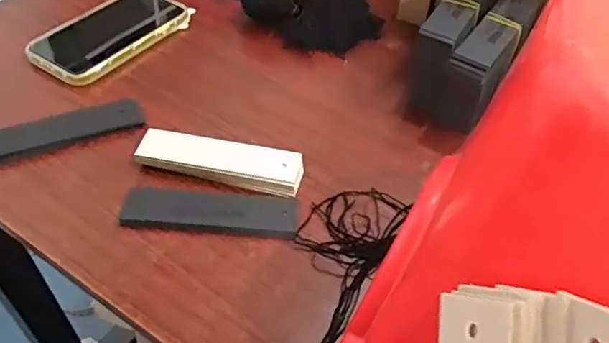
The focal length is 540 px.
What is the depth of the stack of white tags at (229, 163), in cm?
41.8
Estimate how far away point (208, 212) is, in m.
0.389
